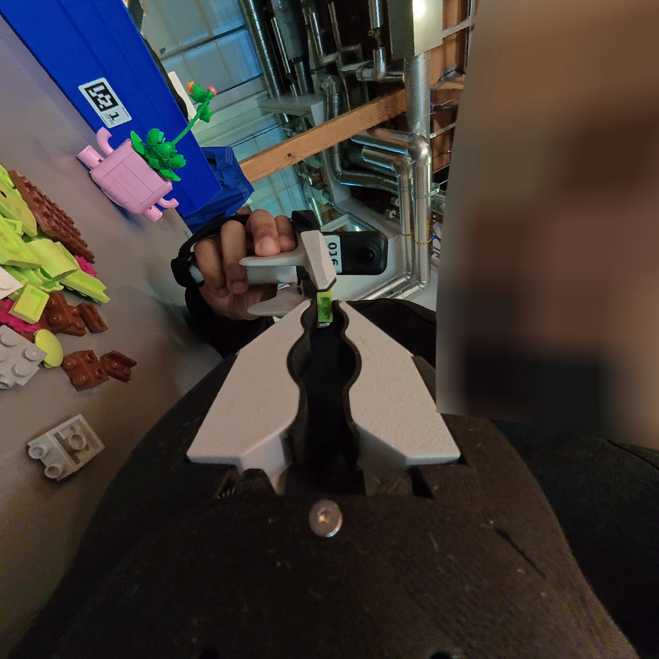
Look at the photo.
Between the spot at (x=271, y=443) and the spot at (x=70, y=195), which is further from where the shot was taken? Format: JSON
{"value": "spot at (x=70, y=195)"}
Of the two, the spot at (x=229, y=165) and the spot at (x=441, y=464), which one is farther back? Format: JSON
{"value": "spot at (x=229, y=165)"}
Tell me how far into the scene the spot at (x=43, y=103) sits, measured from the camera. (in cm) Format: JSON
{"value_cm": 24.0}
